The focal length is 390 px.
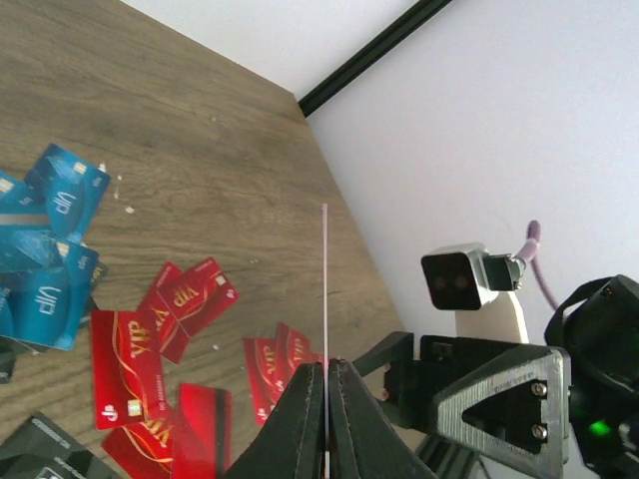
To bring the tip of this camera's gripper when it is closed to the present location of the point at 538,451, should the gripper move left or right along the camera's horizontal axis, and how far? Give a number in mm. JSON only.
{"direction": "right", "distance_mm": 106}

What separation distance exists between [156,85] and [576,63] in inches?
25.77

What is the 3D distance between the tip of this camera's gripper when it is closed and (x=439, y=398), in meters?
0.105

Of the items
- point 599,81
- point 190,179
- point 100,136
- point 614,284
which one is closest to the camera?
point 614,284

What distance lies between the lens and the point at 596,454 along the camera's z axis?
10.73 inches

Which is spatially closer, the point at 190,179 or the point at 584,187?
the point at 190,179

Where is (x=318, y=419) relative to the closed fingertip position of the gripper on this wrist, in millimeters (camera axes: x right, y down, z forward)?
(-2, -3, -25)

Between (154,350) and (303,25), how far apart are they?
61.9cm

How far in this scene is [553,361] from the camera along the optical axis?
7.83 inches

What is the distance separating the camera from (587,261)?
0.628 m

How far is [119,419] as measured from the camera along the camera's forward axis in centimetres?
27.2

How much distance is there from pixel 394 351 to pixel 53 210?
0.928ft

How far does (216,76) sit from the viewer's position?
622 millimetres

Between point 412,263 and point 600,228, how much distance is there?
1.036 ft

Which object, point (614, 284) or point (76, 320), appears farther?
point (76, 320)

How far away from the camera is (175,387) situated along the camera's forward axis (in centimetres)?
31.7

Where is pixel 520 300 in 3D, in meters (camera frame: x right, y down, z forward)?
(0.343, 0.101, 0.676)

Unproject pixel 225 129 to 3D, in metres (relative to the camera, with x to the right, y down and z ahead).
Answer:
(-0.143, -0.165, 0.566)

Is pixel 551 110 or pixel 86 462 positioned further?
pixel 551 110

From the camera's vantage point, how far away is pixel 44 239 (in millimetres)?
287

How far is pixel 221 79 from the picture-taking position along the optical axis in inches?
24.74

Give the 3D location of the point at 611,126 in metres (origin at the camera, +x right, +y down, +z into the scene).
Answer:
(0.458, -0.186, 0.614)

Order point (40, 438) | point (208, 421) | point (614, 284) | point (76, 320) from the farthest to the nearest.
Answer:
point (208, 421) > point (76, 320) > point (614, 284) > point (40, 438)

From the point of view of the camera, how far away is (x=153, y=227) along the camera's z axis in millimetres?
378

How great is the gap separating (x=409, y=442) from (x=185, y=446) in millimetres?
370

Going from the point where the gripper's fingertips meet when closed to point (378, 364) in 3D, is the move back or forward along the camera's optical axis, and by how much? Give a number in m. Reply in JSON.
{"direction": "forward", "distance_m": 0.161}

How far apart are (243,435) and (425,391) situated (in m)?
0.171
